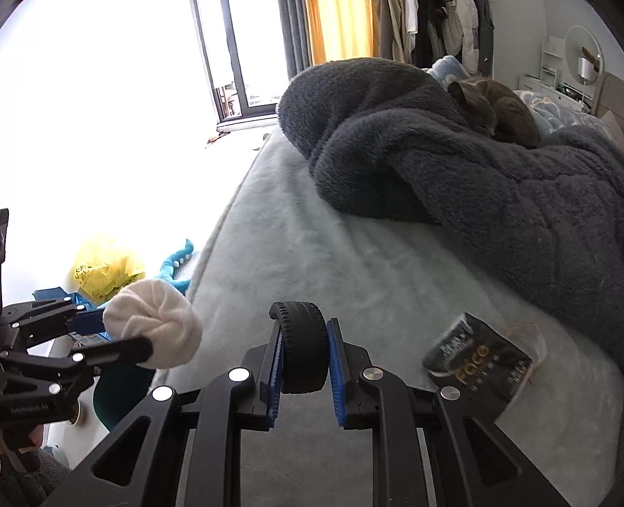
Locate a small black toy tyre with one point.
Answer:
(304, 345)

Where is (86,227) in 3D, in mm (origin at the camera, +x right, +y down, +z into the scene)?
(-963, -118, 772)

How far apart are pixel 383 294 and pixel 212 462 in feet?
0.605

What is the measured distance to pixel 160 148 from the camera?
126.6 centimetres

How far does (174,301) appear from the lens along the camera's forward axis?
145 mm

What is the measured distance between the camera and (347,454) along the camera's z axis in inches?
4.54

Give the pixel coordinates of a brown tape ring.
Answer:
(533, 337)

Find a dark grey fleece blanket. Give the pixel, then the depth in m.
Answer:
[452, 171], 0.189 m

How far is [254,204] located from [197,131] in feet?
5.912

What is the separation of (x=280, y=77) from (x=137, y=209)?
1.587m

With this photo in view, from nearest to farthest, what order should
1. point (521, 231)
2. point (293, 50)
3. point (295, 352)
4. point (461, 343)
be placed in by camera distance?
point (295, 352) → point (461, 343) → point (521, 231) → point (293, 50)

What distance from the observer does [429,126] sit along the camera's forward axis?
0.615 feet

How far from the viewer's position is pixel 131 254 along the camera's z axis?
2.613 feet

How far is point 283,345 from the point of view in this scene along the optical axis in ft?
0.336

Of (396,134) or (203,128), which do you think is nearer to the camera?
(396,134)

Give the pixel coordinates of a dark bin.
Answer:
(119, 395)

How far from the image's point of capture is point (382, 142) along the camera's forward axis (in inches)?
8.06

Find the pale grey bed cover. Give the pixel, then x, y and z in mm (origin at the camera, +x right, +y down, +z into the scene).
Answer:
(307,249), at (-5, -3, 242)

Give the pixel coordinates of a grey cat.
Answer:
(498, 108)

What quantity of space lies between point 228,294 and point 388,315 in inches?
5.40

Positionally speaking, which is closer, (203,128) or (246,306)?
(246,306)

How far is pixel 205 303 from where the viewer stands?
21.6 centimetres

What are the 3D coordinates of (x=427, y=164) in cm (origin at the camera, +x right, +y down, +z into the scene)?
(9.9, -7.6, 19.3)
